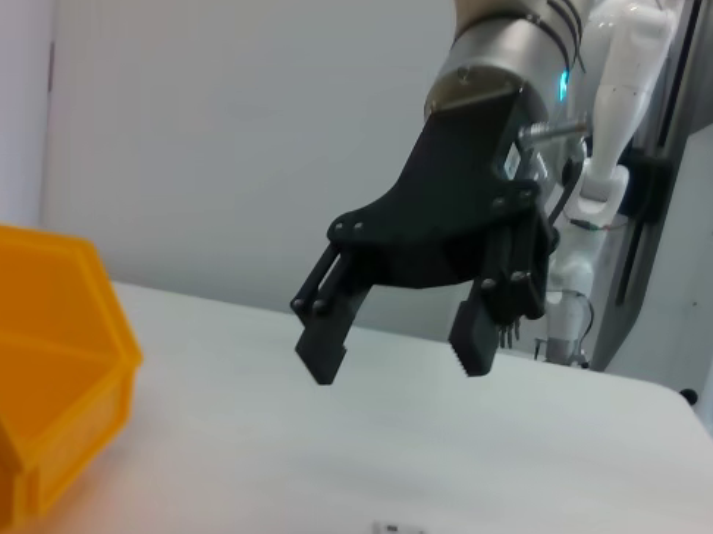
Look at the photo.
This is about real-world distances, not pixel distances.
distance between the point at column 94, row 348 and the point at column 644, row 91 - 1.611 meters
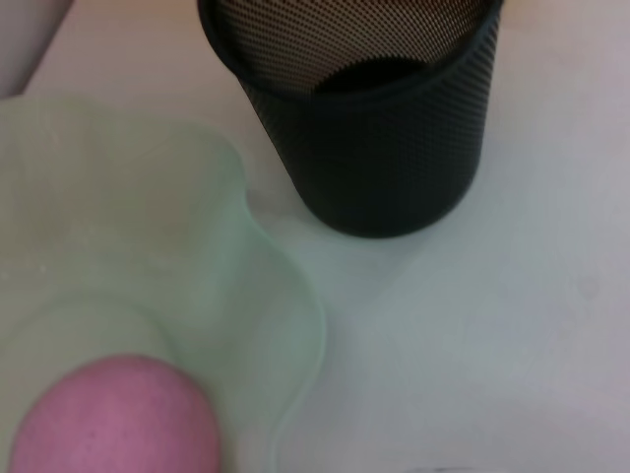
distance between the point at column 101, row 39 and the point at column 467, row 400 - 0.243 meters
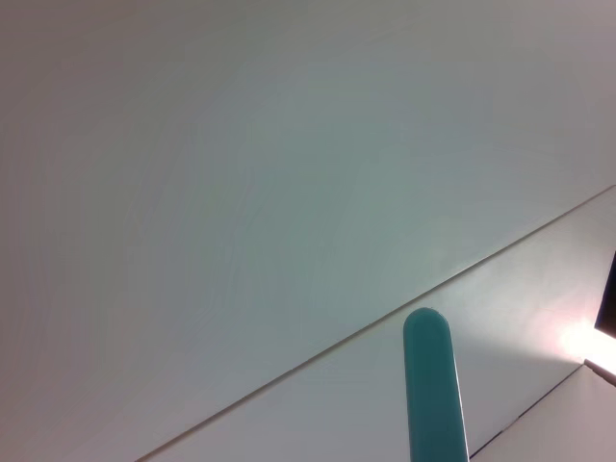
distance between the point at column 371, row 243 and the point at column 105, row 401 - 0.271 meters
